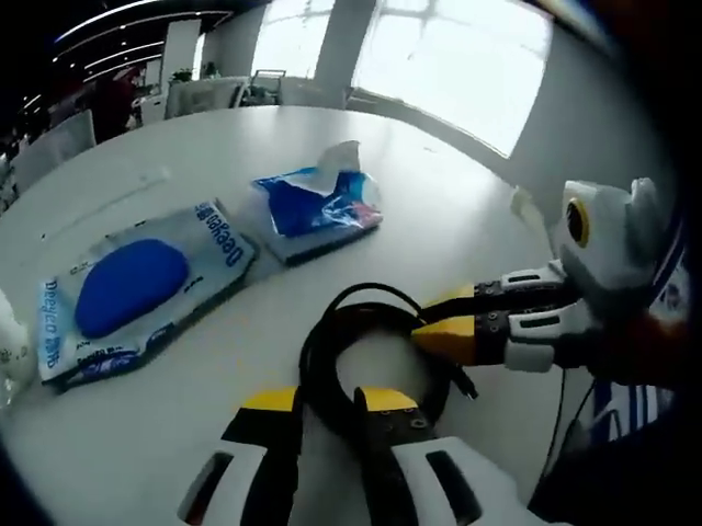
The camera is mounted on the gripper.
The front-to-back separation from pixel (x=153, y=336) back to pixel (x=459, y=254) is 0.126 metres.
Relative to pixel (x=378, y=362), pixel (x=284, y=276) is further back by 0.031 metres.
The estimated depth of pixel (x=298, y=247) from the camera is 0.192 metres.
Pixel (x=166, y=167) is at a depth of 0.262 metres.
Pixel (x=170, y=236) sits 0.165 metres from the camera.
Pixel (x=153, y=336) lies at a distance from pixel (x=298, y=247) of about 0.137 metres.
